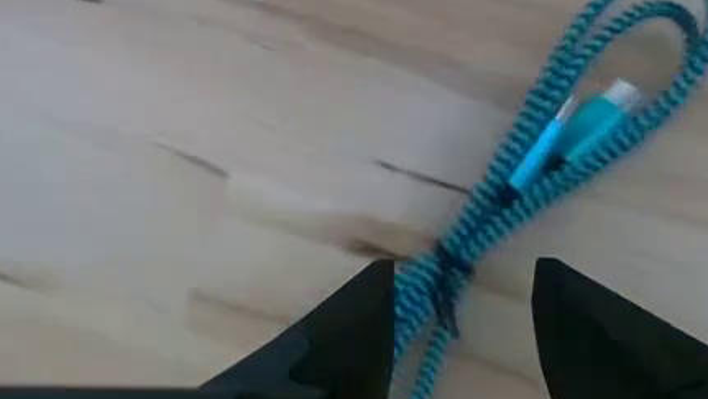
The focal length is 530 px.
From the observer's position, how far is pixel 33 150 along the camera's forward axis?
14.0 cm

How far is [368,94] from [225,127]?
0.035 m

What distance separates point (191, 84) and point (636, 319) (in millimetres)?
108

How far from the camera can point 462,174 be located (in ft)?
0.384

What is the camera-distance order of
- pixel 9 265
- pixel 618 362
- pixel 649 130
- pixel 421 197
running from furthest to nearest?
pixel 9 265
pixel 421 197
pixel 649 130
pixel 618 362

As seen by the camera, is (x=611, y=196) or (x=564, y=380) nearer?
(x=564, y=380)

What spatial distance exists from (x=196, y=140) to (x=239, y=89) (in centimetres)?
1.6

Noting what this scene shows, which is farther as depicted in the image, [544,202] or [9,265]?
[9,265]

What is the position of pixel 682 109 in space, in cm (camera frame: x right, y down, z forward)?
(7.1, -2.0, 10.6)

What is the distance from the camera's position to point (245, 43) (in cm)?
12.7

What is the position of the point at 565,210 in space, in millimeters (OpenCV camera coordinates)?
(47, 3, 112)

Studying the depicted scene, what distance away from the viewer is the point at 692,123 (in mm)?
106

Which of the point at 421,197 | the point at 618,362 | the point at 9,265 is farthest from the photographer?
the point at 9,265

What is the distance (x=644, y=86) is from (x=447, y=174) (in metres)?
0.047

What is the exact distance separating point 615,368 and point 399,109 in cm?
7.3

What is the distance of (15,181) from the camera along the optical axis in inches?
5.56

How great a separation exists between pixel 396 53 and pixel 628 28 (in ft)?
0.168

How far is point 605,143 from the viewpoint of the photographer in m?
0.100

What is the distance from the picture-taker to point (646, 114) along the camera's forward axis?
98 millimetres

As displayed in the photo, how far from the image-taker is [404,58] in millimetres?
119

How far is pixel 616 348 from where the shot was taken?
6.5cm

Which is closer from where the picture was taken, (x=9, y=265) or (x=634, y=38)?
(x=634, y=38)

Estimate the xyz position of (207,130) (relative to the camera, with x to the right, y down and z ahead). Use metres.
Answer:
(-0.034, -0.016, 0.130)
